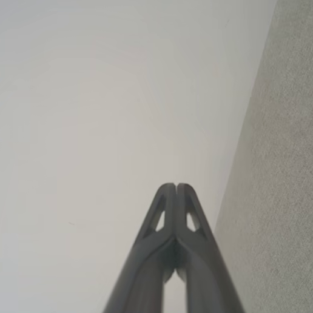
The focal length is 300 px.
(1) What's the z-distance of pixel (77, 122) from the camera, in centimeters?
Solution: About 58.1 cm
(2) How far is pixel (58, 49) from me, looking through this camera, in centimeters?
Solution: About 51.1 cm
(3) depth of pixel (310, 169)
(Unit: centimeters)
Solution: About 21.9 cm
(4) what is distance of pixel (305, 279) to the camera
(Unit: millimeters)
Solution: About 221 mm
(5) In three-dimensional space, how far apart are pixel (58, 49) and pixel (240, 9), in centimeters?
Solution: About 31.8 cm
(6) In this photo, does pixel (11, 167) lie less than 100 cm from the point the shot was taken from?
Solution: Yes
